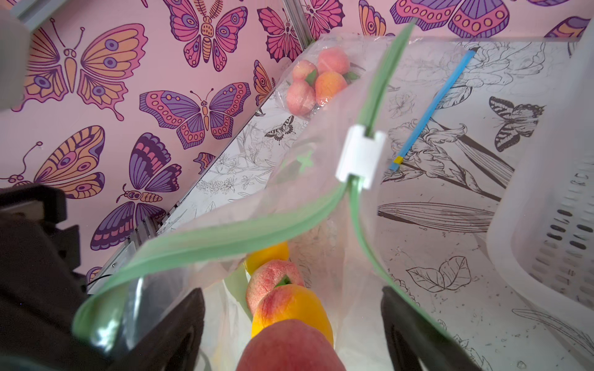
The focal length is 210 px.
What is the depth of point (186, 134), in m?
0.589
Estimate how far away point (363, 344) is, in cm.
25.3
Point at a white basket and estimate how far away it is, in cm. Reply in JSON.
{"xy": [539, 267], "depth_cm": 21.6}
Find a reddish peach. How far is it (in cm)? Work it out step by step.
Location: (333, 59)
Opposite edges: (318, 59), (349, 61)
Apparent span = sqrt((349 - 318)**2 + (61 - 59)**2) = 31 px
Physical span ~ 6.9 cm
Depth = focal length * physical span / apparent span = 210 * 6.9 / 31 = 46.7 cm
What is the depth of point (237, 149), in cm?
56.7
